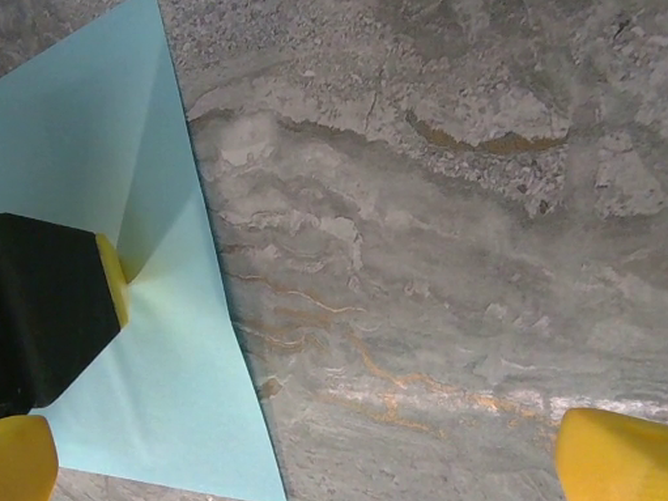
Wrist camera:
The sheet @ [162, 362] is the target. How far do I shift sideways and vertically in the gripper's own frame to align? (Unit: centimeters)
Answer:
5.9 cm to the left, 6.5 cm down
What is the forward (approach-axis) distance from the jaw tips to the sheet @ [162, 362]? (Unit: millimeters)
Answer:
104 mm
